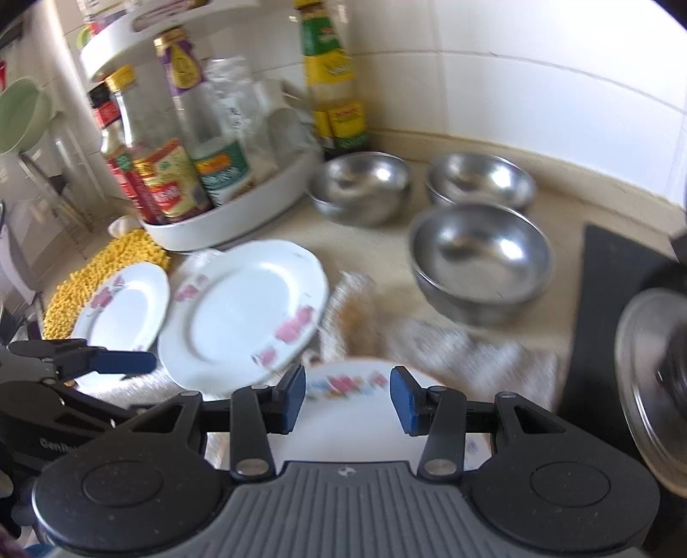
<question>From the camera's point of view, is the surface at 275,352 or the surface at 483,74 farther away?
A. the surface at 275,352 B. the surface at 483,74</question>
<answer>B</answer>
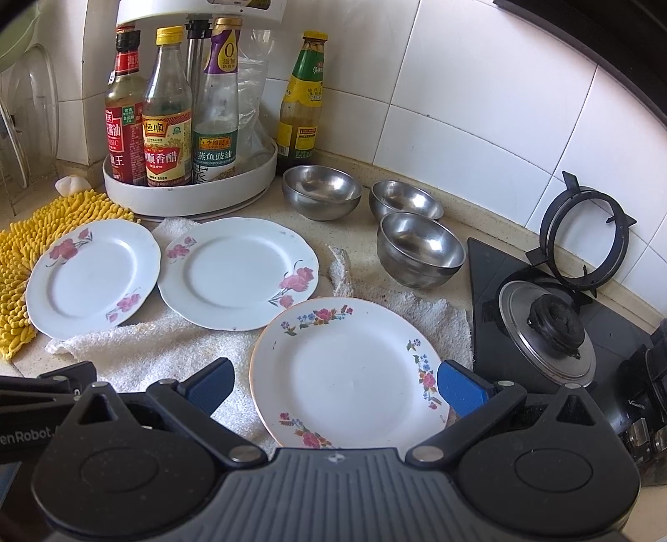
<question>From the camera's point of view, is the surface at 445,357 or the surface at 233,186 farther away?
A. the surface at 233,186 B. the surface at 445,357</question>
<answer>A</answer>
